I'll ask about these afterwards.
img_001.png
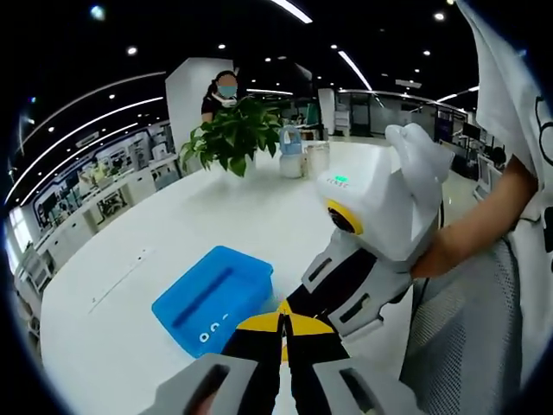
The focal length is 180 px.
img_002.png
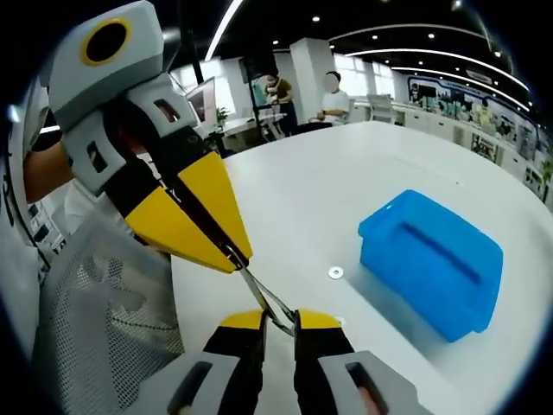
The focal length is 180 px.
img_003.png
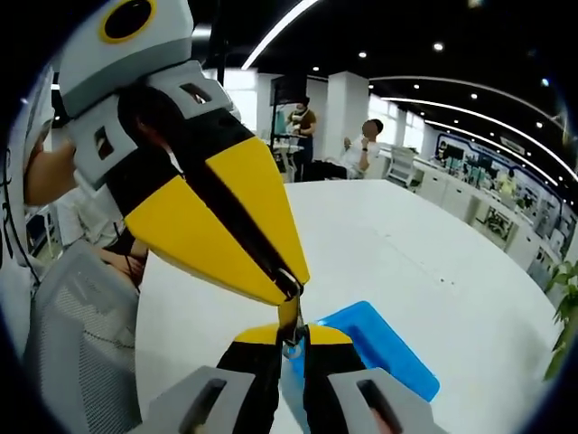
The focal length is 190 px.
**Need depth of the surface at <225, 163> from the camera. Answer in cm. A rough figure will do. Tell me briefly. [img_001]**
Approximately 57 cm.

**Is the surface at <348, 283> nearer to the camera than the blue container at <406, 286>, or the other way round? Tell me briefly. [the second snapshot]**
The blue container at <406, 286> is closest.

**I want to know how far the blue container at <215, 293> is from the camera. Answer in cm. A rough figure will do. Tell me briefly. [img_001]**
Depth: 28 cm.

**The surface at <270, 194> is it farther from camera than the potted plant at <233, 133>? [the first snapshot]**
Yes.

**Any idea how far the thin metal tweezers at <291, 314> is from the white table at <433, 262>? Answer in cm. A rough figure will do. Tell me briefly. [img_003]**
Roughly 47 cm in a straight line.

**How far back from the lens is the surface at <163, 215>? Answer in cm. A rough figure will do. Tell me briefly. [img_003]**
That's 4 cm.

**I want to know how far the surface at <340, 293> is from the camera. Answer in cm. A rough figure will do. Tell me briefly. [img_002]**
About 17 cm.

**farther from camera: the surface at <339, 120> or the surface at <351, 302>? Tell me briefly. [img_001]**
Farther: the surface at <339, 120>

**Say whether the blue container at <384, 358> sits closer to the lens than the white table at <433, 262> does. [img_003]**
Yes.

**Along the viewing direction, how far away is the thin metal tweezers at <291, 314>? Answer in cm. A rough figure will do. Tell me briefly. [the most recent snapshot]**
Somewhere near 8 cm.

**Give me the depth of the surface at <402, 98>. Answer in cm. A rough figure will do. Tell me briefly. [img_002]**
Around 372 cm.

